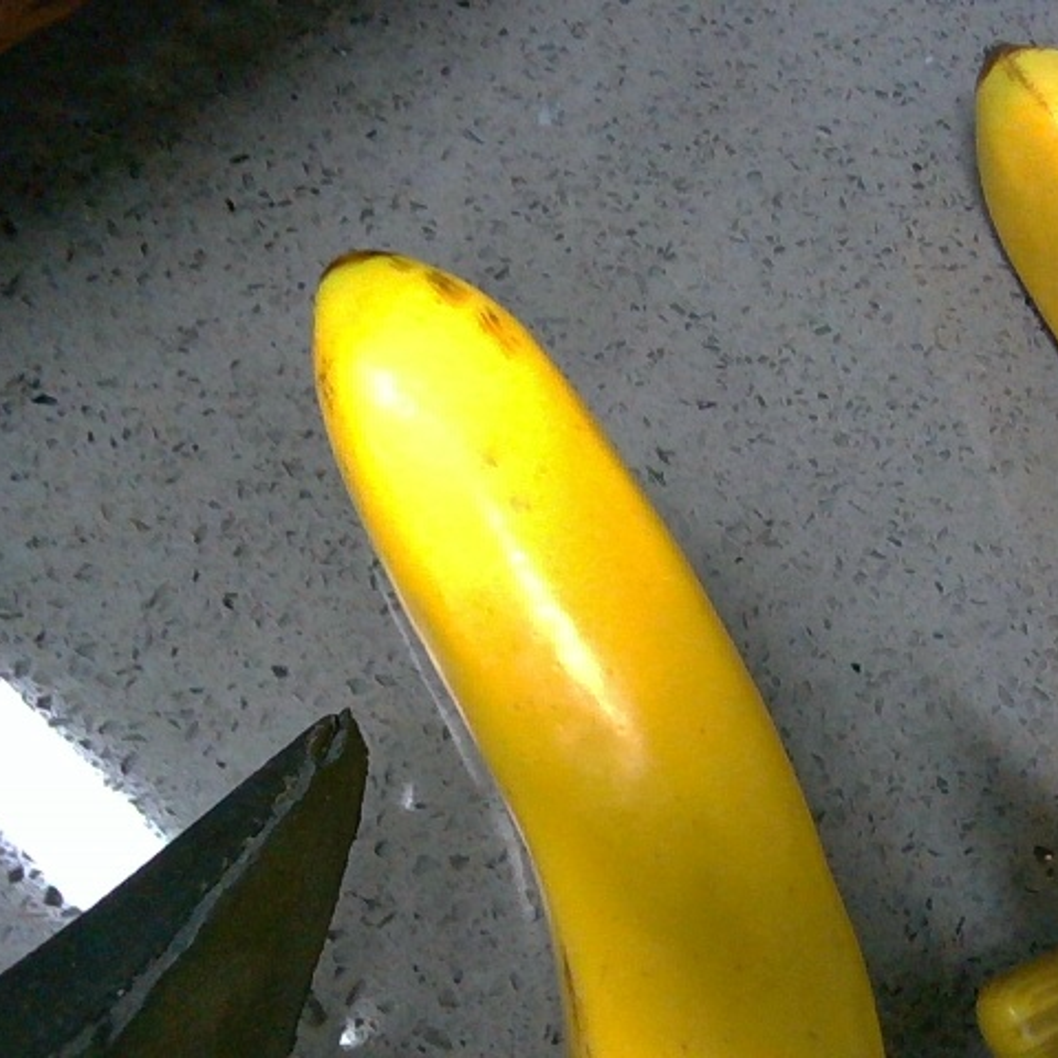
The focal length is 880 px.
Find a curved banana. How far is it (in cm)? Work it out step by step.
Pixel: (569, 629)
Endpoints: (464, 714), (716, 614)
Span in the image = √((716 − 464)² + (714 − 614)²) = 271 px
Actual span ≈ 3.6 cm
Distance from the camera = focal length × actual span ÷ span in the image = 880 × 3.6 ÷ 271 = 11.7 cm
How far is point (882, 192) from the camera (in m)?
0.192
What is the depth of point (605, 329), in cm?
16.7
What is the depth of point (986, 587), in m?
0.163
